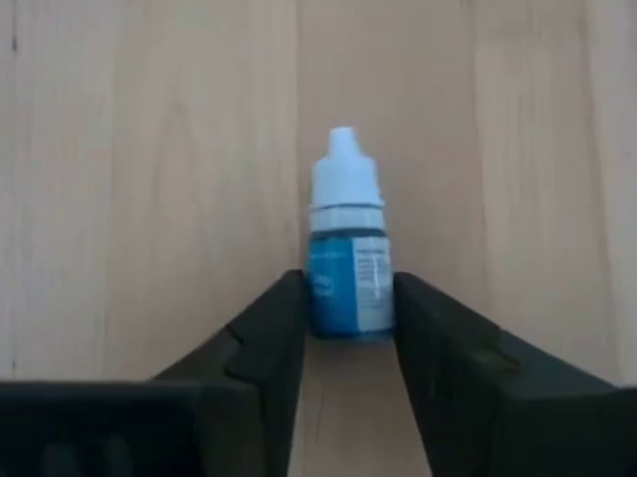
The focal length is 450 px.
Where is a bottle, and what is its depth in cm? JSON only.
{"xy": [350, 257], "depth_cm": 9.0}
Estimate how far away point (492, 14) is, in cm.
11.1
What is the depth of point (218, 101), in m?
0.105
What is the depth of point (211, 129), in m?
0.104
